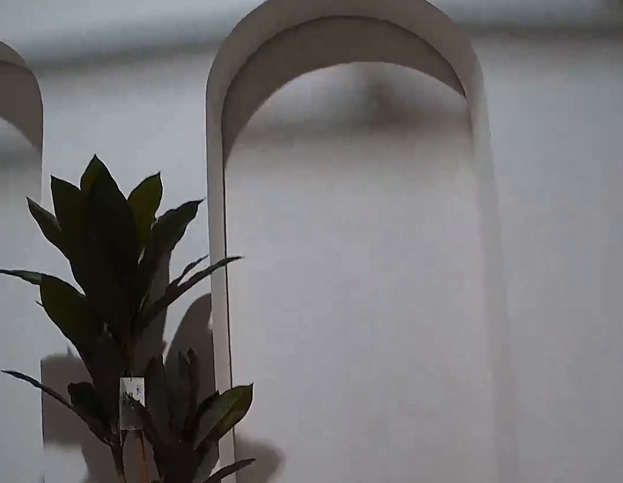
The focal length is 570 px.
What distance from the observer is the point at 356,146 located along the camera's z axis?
1.838 meters

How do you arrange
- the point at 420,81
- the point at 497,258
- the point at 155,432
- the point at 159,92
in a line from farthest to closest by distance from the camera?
the point at 420,81 → the point at 159,92 → the point at 497,258 → the point at 155,432

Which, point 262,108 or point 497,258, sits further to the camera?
point 262,108

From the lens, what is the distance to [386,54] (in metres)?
1.916

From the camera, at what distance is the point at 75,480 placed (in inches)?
56.27

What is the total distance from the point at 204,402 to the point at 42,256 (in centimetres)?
73.6

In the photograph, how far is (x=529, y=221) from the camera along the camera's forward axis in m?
1.548

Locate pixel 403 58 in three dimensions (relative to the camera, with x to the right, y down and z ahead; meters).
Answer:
(0.293, -0.596, 1.908)

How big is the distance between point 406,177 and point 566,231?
0.514m

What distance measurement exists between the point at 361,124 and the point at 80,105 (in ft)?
2.750

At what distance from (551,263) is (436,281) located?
343 millimetres

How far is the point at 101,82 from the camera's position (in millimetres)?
1737

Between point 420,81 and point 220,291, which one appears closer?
point 220,291

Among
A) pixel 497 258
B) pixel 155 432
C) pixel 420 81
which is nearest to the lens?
pixel 155 432

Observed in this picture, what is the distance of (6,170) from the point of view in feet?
6.178

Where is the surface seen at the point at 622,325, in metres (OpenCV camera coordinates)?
(0.845, 0.203, 1.453)

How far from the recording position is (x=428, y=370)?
1634 mm

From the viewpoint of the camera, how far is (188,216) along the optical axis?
1388mm

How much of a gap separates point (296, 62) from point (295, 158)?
32.7 centimetres

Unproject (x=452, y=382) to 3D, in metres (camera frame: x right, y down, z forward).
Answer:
(0.417, 0.402, 1.618)

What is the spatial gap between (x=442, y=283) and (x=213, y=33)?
992mm

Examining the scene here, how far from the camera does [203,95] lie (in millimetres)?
1702

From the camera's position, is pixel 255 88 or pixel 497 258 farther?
pixel 255 88
